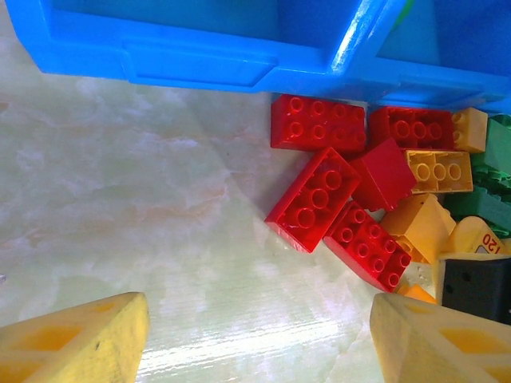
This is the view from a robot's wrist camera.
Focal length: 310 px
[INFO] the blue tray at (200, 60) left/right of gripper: left
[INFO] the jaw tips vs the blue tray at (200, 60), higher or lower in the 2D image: lower
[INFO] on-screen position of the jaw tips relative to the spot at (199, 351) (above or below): above
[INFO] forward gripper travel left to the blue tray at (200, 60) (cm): 10
